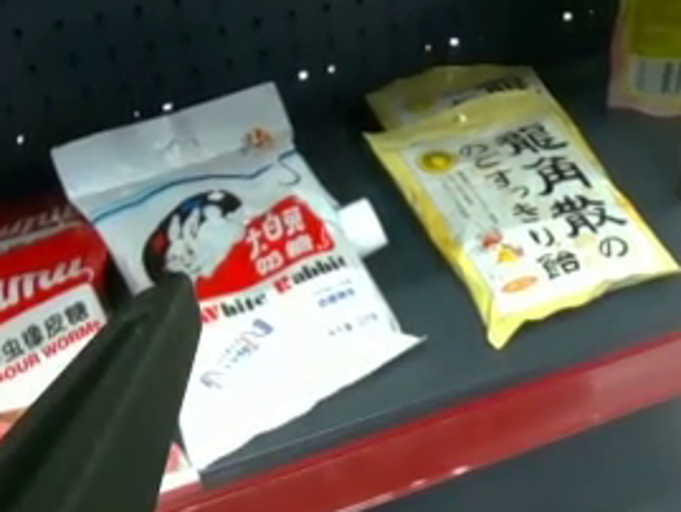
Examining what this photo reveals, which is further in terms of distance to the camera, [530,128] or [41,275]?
[530,128]

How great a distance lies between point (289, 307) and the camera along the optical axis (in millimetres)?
457

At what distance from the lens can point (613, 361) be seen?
1.505 feet

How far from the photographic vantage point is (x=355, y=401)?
441 mm

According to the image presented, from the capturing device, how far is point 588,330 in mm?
464

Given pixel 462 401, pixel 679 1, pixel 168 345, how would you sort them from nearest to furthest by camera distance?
pixel 168 345 < pixel 462 401 < pixel 679 1

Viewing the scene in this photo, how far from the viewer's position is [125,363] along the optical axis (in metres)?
0.107

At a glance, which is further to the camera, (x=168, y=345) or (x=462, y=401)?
(x=462, y=401)

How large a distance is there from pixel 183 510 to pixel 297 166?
215 millimetres

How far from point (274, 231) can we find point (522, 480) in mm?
477

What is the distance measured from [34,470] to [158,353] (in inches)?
0.97

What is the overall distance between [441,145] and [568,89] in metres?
0.147

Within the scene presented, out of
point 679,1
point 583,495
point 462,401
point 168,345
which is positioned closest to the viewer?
point 168,345

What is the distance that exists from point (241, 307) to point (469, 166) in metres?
0.177

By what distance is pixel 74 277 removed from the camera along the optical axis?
45.5 cm

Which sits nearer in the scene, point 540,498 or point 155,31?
point 155,31

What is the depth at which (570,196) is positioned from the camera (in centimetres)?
51.5

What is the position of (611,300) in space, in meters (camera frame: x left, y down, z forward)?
(-0.160, 0.026, 0.479)

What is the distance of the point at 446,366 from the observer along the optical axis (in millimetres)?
454

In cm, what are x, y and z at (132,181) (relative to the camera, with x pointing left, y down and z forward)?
(12.0, -4.2, 51.7)

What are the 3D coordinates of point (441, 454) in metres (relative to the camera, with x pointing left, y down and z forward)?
(-0.055, 0.110, 0.448)

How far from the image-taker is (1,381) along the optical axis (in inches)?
17.11

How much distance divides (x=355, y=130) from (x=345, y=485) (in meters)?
0.274
